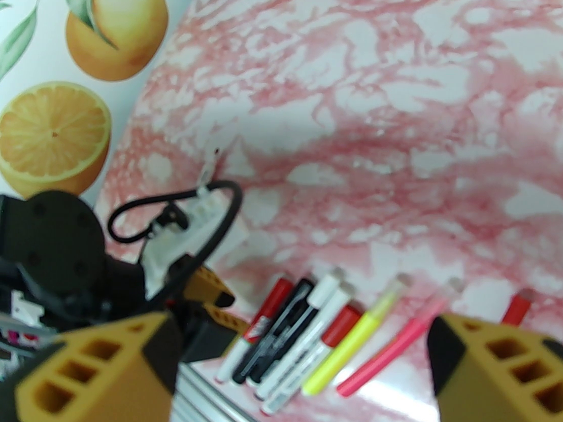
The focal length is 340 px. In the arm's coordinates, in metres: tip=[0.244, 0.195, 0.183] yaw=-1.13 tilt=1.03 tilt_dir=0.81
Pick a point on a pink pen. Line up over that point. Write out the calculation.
Pink pen: at (435, 305)
Where the gripper would land: (430, 323)
Error right in the image ≈ 0.008 m
Error up in the image ≈ 0.014 m
Image right, in the arm's axes = (cos(yaw), sin(yaw)) = (cos(-1.13), sin(-1.13)) = (0.427, -0.904)
Image up, in the arm's axes = (-sin(yaw), cos(yaw)) = (0.904, 0.427)
Move = error right * image right + error up * image up = 0.008 * (0.427, -0.904) + 0.014 * (0.904, 0.427) = (0.016, -0.001) m
New position = tip + move = (0.244, 0.195) + (0.016, -0.001) = (0.260, 0.194) m
Distance to move = sqrt(0.016^2 + (-0.001)^2) = 0.016 m
Lined up before moving (within 0.02 m)? 0.016 < 0.02, so yes
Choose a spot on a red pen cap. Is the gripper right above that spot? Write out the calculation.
Red pen cap: at (350, 315)
Where the gripper would land: (430, 323)
Error right in the image ≈ -0.063 m
Error up in the image ≈ 0.013 m
Image right, in the arm's axes = (cos(yaw), sin(yaw)) = (cos(-1.13), sin(-1.13)) = (0.427, -0.904)
Image up, in the arm's axes = (-sin(yaw), cos(yaw)) = (0.904, 0.427)
Move = error right * image right + error up * image up = -0.063 * (0.427, -0.904) + 0.013 * (0.904, 0.427) = (-0.015, 0.063) m
New position = tip + move = (0.244, 0.195) + (-0.015, 0.063) = (0.229, 0.258) m
Distance to move = sqrt((-0.015)^2 + 0.063^2) = 0.065 m
Lined up (within 0.02 m)? 0.065 >= 0.02, so no
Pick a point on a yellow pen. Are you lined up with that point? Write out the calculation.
Yellow pen: at (374, 315)
Where the gripper would land: (430, 323)
Error right in the image ≈ -0.042 m
Error up in the image ≈ 0.012 m
Image right, in the arm's axes = (cos(yaw), sin(yaw)) = (cos(-1.13), sin(-1.13)) = (0.427, -0.904)
Image up, in the arm's axes = (-sin(yaw), cos(yaw)) = (0.904, 0.427)
Move = error right * image right + error up * image up = -0.042 * (0.427, -0.904) + 0.012 * (0.904, 0.427) = (-0.007, 0.043) m
New position = tip + move = (0.244, 0.195) + (-0.007, 0.043) = (0.237, 0.238) m
Distance to move = sqrt((-0.007)^2 + 0.043^2) = 0.044 m
Lined up (within 0.02 m)? 0.044 >= 0.02, so no
